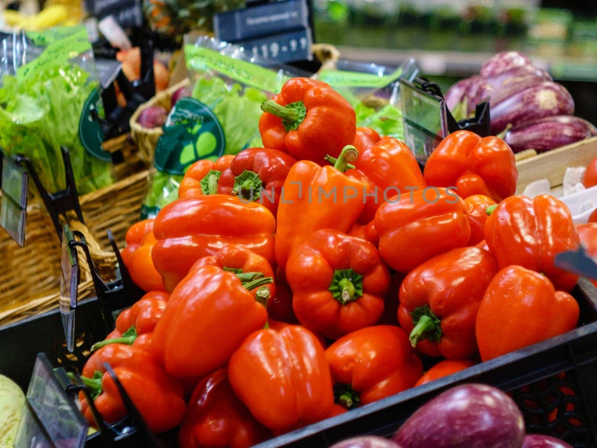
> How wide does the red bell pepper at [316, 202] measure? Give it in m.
approximately 0.08m
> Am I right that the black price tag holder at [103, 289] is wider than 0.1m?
no
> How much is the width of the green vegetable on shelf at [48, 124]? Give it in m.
approximately 0.18m
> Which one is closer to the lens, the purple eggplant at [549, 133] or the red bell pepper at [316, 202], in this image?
the red bell pepper
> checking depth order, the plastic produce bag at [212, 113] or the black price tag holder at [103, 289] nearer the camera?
the black price tag holder
